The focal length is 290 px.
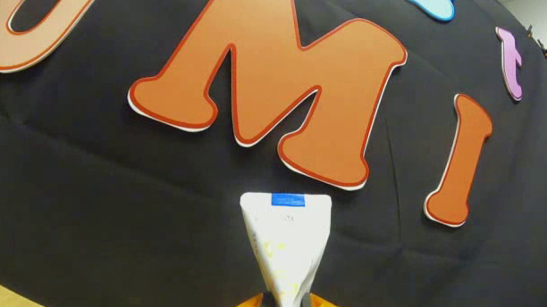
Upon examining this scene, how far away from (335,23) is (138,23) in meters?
0.309

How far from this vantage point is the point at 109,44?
0.321 metres

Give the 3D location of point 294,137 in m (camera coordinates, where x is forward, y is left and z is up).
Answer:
(0.405, -0.030, 0.026)

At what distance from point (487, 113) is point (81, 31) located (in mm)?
836

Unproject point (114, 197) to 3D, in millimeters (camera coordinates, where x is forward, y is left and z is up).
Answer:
(336, 213, -64)

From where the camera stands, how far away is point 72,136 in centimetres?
31.1

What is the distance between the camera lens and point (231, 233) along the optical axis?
0.389 meters

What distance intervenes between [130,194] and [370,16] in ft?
1.709

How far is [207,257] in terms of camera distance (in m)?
0.379

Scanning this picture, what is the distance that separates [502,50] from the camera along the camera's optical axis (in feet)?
1.970

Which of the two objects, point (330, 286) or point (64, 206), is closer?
point (64, 206)

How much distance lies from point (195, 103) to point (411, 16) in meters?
0.487

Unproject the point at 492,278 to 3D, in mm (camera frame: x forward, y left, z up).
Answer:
(536, -599, -381)

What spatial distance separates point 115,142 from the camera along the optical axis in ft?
1.090

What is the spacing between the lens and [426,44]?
493 millimetres

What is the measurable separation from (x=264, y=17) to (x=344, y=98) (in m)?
0.190

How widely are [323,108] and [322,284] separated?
32.7cm

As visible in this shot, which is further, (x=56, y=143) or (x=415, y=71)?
(x=415, y=71)

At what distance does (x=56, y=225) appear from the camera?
12.07 inches

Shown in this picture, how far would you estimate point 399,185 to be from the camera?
1.545 ft

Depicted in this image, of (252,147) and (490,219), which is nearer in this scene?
(252,147)
